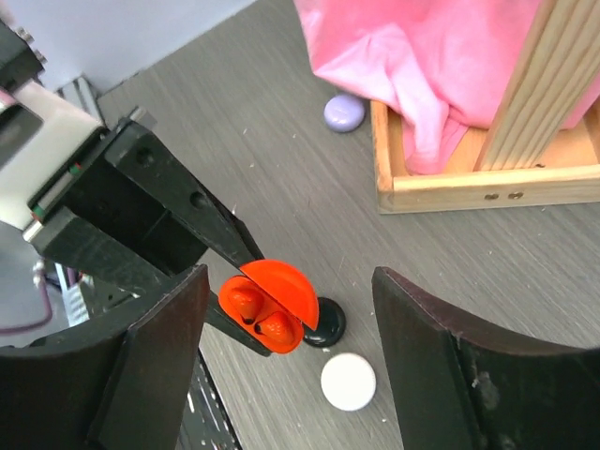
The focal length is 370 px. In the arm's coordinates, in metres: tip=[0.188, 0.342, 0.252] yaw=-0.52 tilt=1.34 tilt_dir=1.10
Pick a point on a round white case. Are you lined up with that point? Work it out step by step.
Round white case: at (347, 381)
Spot straight below the gripper: (300, 289)
Gap right in the picture ~ 0.004 m
Gap up in the picture ~ -0.028 m
Picture right, in the arm's axes = (cos(yaw), sin(yaw)) = (cos(-0.52), sin(-0.52)) = (0.868, -0.497)
Picture up, in the arm's axes = (-sin(yaw), cos(yaw)) = (0.497, 0.868)
Move = gap right * picture right + gap up * picture up = 0.004 * (0.868, -0.497) + (-0.028) * (0.497, 0.868) = (-0.010, -0.026) m
Target = tip + move = (0.188, 0.342) + (-0.010, -0.026) = (0.178, 0.316) m
Distance to move = sqrt((-0.010)**2 + (-0.026)**2) = 0.028 m
Lined up (within 0.02 m)? 0.028 >= 0.02, so no
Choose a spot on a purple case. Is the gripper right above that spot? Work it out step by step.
Purple case: at (344, 112)
Spot straight below the gripper: (300, 289)
Gap right in the picture ~ 0.022 m
Gap up in the picture ~ 0.266 m
Picture right, in the arm's axes = (cos(yaw), sin(yaw)) = (cos(-0.52), sin(-0.52)) = (0.868, -0.497)
Picture up, in the arm's axes = (-sin(yaw), cos(yaw)) = (0.497, 0.868)
Move = gap right * picture right + gap up * picture up = 0.022 * (0.868, -0.497) + 0.266 * (0.497, 0.868) = (0.151, 0.220) m
Target = tip + move = (0.188, 0.342) + (0.151, 0.220) = (0.339, 0.562) m
Distance to move = sqrt(0.151**2 + 0.220**2) = 0.267 m
Lined up (within 0.02 m)? 0.267 >= 0.02, so no
